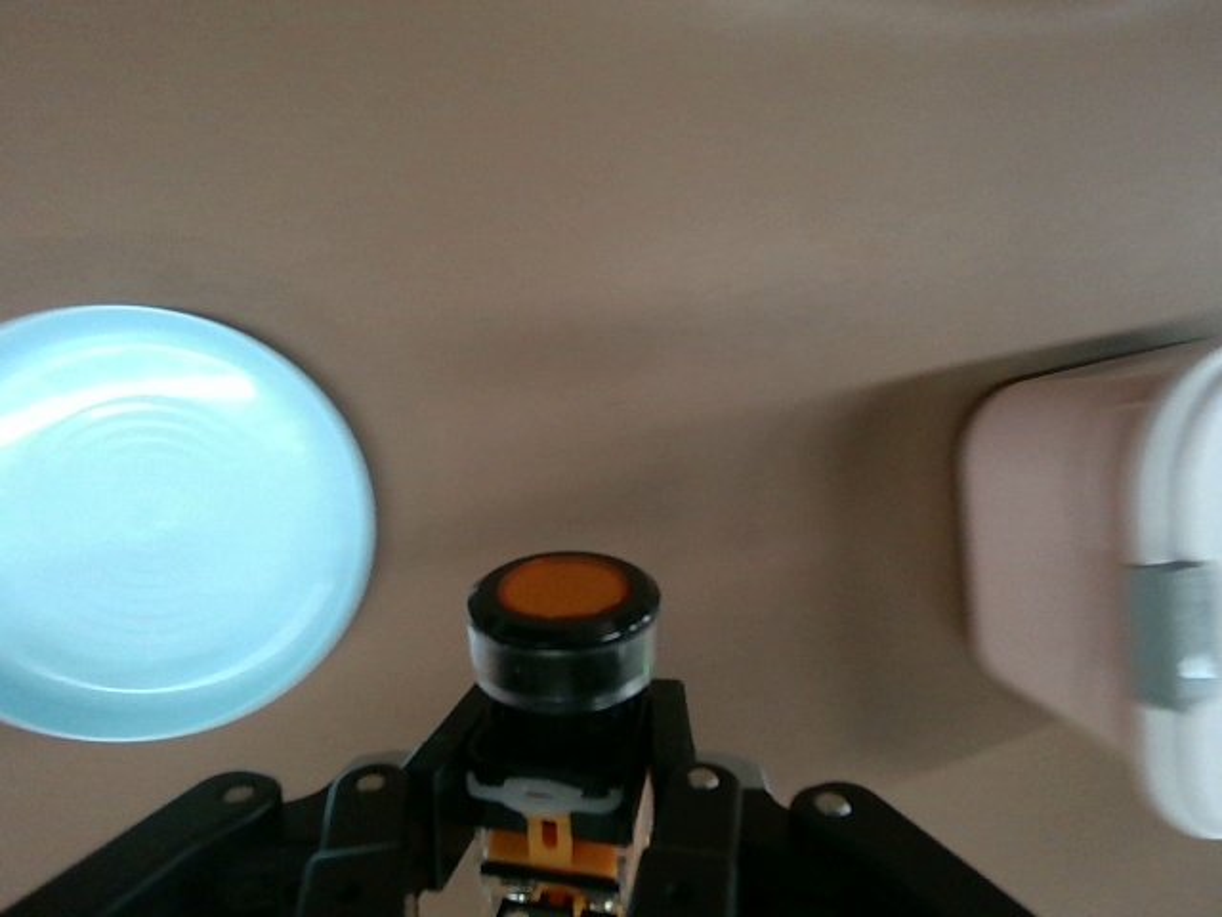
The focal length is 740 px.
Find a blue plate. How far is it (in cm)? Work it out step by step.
Position in the image: (188, 497)
Edge pixels: (187, 316), (187, 732)
Size in pixels = 732 - 316 = 416 px
Physical size ~ 18.1 cm
Depth = focal length * physical size / size in pixels = 740 * 18.1 / 416 = 32.2 cm
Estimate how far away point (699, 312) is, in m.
0.389
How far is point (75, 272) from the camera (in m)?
0.305
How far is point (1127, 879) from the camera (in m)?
0.550
